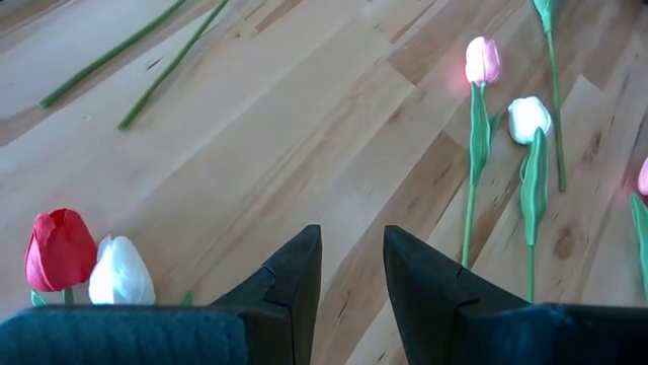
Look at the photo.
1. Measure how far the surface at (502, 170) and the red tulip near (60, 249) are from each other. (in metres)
About 0.335 metres
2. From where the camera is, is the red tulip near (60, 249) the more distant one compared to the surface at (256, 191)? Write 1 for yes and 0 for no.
0
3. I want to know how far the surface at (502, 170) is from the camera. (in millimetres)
About 300 millimetres
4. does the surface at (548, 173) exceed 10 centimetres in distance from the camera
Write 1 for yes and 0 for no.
1
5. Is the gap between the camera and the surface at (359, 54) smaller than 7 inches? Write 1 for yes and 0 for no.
0
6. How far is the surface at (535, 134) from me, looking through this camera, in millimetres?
About 290 millimetres
